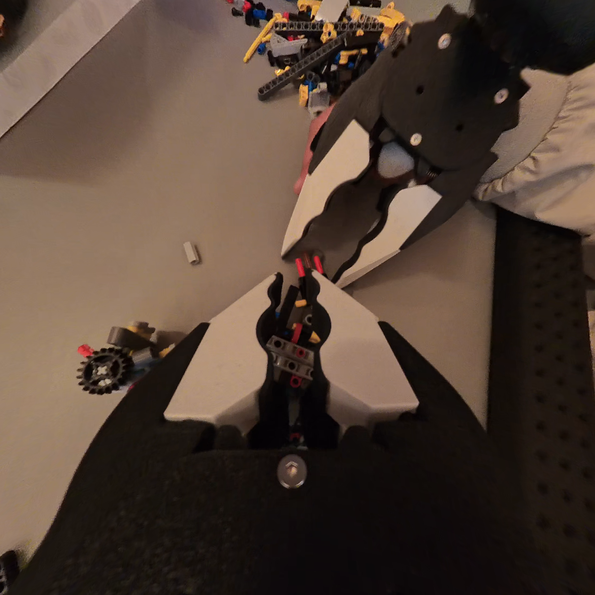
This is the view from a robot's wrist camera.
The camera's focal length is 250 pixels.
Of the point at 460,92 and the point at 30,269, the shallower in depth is the point at 460,92.
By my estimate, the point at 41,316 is 160mm from the camera.
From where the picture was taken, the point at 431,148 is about 145mm away.
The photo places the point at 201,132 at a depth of 227mm.
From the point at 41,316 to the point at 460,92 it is 279mm.
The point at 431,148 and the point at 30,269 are 265mm apart.
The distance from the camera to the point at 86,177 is 191mm.
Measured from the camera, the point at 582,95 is 189mm away.
